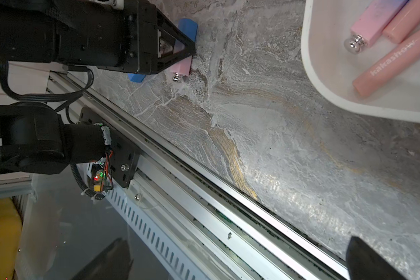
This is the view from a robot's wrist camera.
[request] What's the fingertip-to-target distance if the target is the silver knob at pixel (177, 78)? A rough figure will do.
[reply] about 11 inches
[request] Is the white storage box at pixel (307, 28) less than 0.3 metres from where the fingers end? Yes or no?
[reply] yes
